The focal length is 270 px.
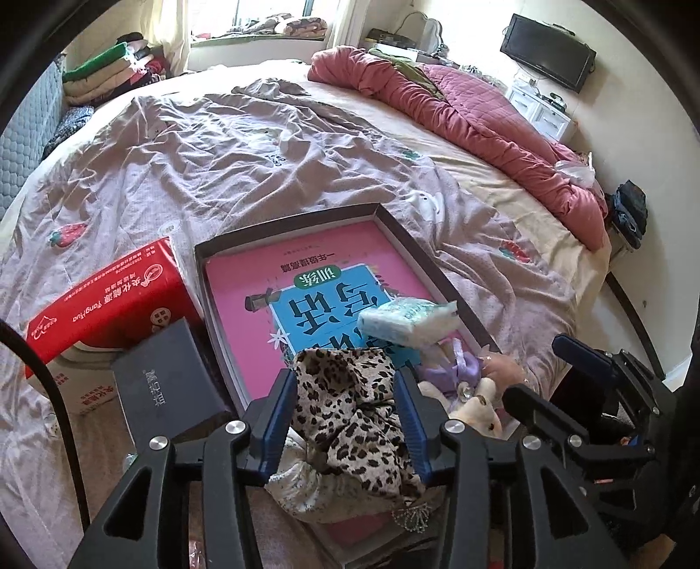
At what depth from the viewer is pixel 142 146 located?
1.105 ft

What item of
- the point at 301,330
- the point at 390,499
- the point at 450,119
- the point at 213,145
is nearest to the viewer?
the point at 390,499

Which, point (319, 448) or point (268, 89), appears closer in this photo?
point (319, 448)

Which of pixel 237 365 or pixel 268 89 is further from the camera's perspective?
pixel 268 89

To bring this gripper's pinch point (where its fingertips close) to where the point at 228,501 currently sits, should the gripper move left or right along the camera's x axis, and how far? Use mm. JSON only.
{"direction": "left", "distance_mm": 28}

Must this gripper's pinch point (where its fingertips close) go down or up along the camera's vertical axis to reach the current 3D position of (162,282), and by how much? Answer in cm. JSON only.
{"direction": "up", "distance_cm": 5.1}

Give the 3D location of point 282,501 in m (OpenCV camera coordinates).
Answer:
(-0.037, 0.112, 0.122)

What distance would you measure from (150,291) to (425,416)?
0.592 ft

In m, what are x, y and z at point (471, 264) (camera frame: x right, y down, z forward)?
(0.163, -0.055, 0.324)

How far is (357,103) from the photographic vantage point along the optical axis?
0.690 m

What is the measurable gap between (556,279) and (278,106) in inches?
27.32

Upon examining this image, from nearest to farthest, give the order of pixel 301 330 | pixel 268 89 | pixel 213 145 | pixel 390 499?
pixel 390 499, pixel 301 330, pixel 213 145, pixel 268 89

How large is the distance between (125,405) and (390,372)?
0.186m

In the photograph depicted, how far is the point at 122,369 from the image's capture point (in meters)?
0.135

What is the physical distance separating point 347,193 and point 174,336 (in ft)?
0.982

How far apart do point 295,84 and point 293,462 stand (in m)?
0.971

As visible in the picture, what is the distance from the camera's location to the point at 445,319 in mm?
192

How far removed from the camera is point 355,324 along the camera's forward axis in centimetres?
24.9

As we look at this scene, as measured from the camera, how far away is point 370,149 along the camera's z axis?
1.471 ft

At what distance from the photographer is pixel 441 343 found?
187 millimetres

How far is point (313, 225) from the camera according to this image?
0.294 metres

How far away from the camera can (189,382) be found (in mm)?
142

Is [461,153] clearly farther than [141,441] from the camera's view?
Yes

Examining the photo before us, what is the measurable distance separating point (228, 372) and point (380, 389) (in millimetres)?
111

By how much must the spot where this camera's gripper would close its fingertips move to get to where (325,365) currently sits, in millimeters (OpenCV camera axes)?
(-13, 0, 25)

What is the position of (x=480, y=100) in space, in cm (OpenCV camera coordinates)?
(45.6, -70.3, 63.3)

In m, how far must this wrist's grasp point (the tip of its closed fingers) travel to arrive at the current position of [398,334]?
0.071
